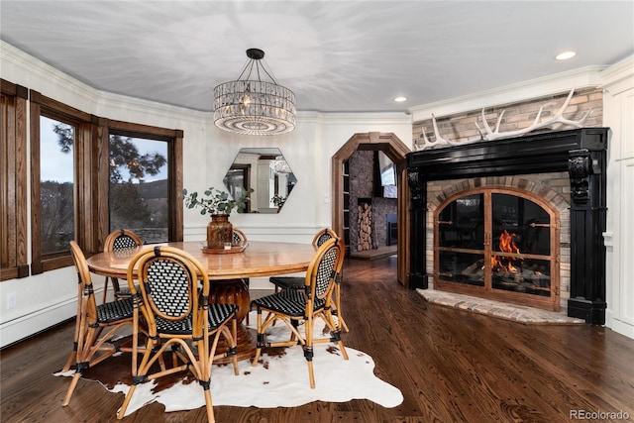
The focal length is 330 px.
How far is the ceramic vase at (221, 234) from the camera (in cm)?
269.3
